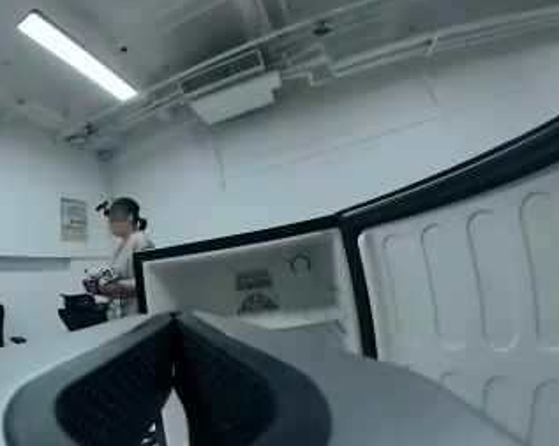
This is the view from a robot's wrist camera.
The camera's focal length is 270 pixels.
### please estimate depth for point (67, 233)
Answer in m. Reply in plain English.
The estimated depth of point (67, 233) from the camera is 2.58 m.

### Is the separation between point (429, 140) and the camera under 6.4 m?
Yes.

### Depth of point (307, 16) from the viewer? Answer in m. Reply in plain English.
Judging by eye, point (307, 16) is 2.59 m from the camera.

